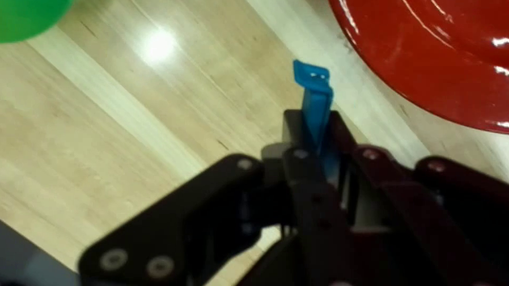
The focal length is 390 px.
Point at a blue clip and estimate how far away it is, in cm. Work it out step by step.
Position in the image: (313, 76)
Endpoints: (302, 107), (332, 100)
Apparent span = √((332 - 302)² + (107 - 100)²) = 31 px
Actual span ≈ 1.3 cm
Depth = focal length · actual span / apparent span = 390 · 1.3 / 31 = 16.4 cm
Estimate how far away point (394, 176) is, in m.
0.114
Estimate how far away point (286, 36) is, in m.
0.239
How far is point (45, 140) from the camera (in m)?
0.305
